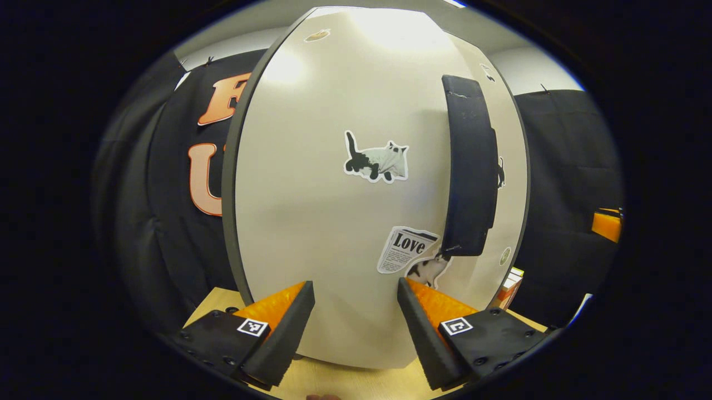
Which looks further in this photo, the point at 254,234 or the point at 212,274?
the point at 212,274

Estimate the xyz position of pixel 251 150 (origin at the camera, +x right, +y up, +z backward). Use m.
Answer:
(-0.104, 0.059, -0.150)

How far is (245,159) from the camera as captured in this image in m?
0.150

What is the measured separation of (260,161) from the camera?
15.1 centimetres

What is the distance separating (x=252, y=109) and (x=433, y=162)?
7.81 inches

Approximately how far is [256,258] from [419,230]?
0.554 feet

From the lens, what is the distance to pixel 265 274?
163 millimetres

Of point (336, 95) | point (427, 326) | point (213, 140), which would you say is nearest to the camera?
point (427, 326)

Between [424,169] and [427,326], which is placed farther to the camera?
[424,169]

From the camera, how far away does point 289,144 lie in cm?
14.9

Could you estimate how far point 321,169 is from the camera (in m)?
0.151

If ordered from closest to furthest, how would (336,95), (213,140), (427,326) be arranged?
(427,326)
(336,95)
(213,140)

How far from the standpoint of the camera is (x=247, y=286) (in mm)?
166

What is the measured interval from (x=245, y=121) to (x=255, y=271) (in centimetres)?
18.8

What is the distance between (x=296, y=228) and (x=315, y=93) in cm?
15.3

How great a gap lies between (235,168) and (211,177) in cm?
50.0

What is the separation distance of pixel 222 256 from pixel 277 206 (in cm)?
63.0

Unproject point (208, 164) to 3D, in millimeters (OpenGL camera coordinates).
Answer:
(-520, 151, -459)

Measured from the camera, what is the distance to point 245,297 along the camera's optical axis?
169 millimetres

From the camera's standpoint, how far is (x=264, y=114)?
0.479 feet

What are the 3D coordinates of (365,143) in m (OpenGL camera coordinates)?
(0.009, 0.059, -0.148)

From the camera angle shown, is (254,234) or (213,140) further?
(213,140)

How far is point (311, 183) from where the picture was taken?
15.2 cm
